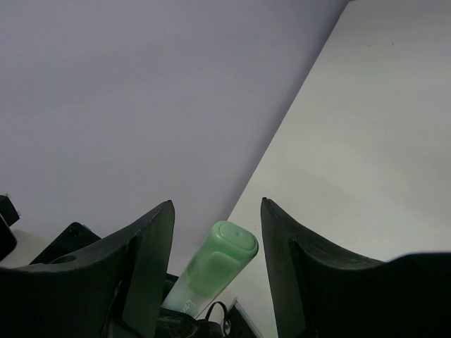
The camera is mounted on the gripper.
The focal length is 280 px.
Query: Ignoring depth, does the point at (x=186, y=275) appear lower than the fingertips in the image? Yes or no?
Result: Yes
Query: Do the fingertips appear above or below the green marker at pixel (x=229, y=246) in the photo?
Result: Above
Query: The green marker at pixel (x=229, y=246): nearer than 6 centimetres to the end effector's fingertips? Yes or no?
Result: Yes
